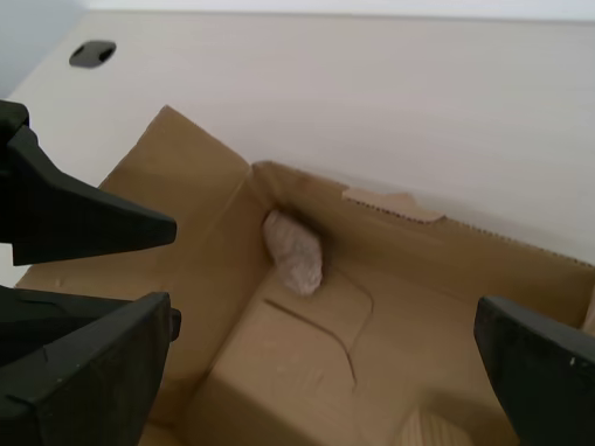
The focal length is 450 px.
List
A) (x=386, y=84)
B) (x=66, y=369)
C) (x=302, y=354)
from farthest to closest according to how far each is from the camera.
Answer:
(x=386, y=84) → (x=302, y=354) → (x=66, y=369)

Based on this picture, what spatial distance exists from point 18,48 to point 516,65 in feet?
3.517

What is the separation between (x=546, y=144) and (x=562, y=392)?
1.205ft

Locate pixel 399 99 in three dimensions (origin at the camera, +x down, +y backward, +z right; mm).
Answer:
(-126, -466, 104)

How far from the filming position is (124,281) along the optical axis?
276 mm

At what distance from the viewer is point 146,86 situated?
2.029 ft

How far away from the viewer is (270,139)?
49.3 centimetres

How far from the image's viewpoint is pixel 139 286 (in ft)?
0.930

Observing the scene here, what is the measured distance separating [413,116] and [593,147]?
0.509ft

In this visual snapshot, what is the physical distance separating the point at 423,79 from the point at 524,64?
0.308 ft

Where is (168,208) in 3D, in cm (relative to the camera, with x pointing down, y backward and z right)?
(-0.9, -28.8, -8.2)

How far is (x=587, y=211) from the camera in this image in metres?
0.348

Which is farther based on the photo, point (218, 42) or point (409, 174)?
point (218, 42)

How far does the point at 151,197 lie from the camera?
27.7cm

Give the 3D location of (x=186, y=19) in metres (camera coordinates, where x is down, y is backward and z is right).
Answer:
(-0.308, -0.679, -0.168)

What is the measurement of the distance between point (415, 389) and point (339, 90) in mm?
324

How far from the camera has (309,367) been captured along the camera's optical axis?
1.128 feet

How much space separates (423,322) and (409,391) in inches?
2.05

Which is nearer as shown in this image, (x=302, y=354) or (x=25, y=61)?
(x=302, y=354)

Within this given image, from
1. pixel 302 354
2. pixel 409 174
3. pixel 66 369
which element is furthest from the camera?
pixel 409 174

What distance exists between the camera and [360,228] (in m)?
0.338

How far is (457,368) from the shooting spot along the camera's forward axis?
1.030ft

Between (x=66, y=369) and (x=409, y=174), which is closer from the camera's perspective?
(x=66, y=369)
